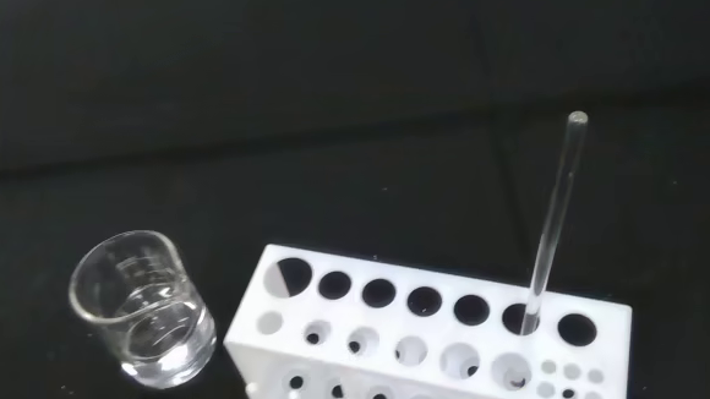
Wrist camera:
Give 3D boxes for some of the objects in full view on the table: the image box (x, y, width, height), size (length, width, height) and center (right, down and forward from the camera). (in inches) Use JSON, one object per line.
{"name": "clear glass beaker", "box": [69, 231, 148, 158], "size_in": [2.7, 2.6, 3.7], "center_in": [-5.4, 3.0, 20.5]}

